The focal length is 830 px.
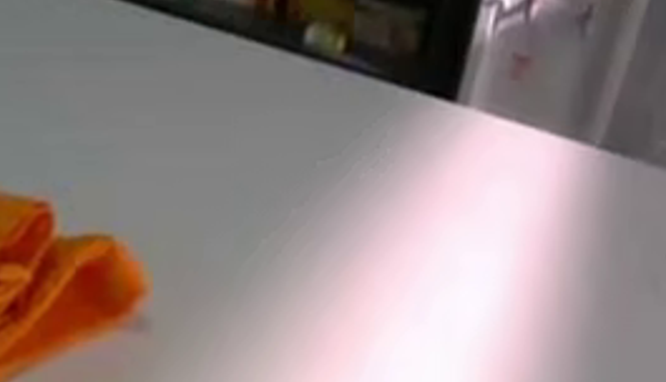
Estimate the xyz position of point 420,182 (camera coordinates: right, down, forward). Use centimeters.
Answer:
(5.7, -0.5, 52.8)

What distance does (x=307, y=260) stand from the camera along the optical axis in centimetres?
42.6

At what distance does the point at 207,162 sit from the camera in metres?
0.504

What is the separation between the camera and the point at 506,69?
1.589 meters

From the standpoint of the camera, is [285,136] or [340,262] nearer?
[340,262]

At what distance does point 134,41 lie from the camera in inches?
25.89

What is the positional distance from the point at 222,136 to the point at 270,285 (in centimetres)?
16.3

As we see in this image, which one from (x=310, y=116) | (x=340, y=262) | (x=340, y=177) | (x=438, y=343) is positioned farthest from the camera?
(x=310, y=116)

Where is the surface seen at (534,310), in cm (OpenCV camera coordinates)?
(10.4, 6.2, 41.5)

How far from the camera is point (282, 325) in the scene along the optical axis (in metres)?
0.375

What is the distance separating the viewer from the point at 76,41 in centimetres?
64.1

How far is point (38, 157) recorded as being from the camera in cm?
47.8

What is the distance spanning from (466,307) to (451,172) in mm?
157

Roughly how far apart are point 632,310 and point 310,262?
0.176 m

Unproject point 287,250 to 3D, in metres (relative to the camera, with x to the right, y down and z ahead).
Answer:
(-0.021, 0.031, 0.432)

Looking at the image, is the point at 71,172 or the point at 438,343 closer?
the point at 438,343

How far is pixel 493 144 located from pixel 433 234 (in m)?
0.161

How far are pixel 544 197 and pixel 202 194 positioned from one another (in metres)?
0.222

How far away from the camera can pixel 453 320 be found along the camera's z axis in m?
0.398

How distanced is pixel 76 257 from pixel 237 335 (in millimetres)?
73

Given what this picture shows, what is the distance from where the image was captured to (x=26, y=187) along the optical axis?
1.467 feet

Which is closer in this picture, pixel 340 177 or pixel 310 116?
pixel 340 177

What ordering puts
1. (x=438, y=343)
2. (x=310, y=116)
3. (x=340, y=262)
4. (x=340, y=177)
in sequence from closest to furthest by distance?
(x=438, y=343) → (x=340, y=262) → (x=340, y=177) → (x=310, y=116)
